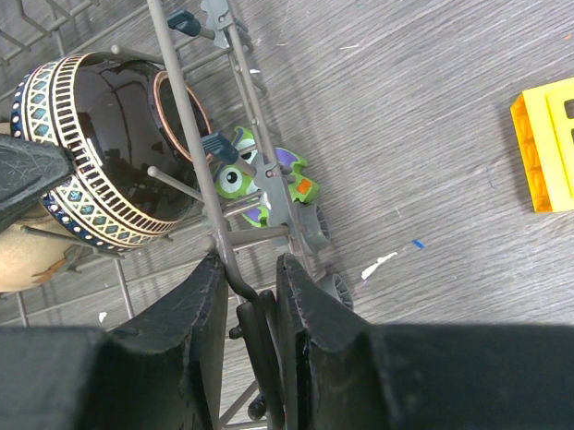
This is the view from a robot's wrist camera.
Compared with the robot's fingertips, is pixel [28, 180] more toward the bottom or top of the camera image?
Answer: Top.
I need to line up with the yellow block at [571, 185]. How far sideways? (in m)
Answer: 0.154 metres to the right.
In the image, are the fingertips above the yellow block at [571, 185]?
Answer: No.
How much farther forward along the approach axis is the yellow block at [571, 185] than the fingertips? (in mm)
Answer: 51 millimetres.
